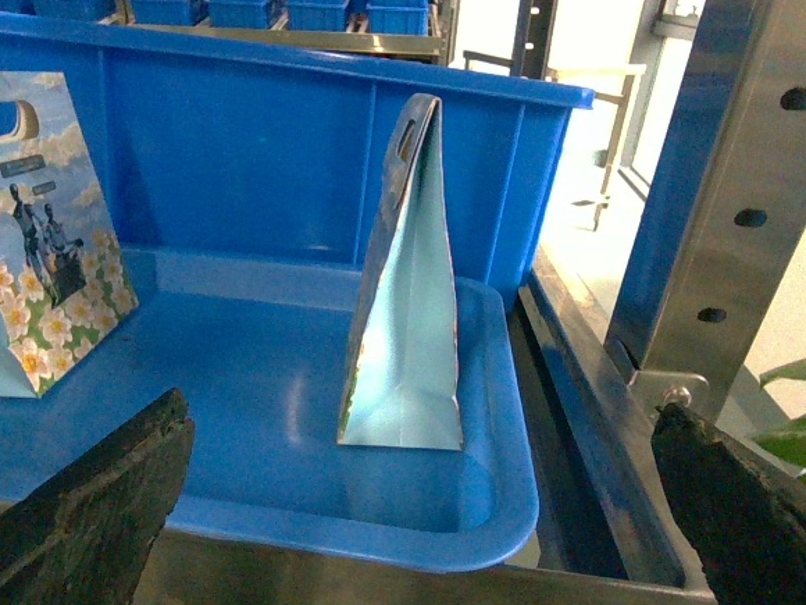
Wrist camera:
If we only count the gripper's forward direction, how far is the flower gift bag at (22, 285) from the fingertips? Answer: About 165 millimetres, forward only.
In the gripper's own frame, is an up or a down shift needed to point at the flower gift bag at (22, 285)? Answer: Move down.
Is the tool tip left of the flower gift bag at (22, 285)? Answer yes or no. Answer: No.
